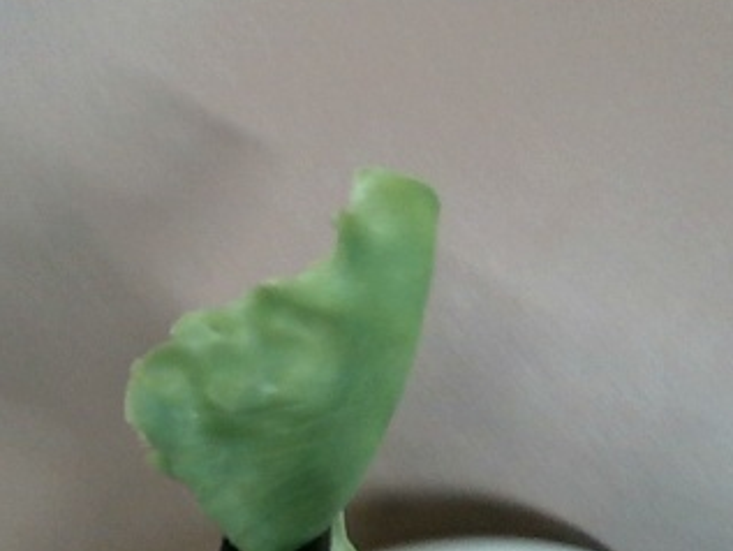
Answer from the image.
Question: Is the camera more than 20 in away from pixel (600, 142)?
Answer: no

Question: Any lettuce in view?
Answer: yes

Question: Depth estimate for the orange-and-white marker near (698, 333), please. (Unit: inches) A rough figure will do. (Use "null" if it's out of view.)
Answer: null

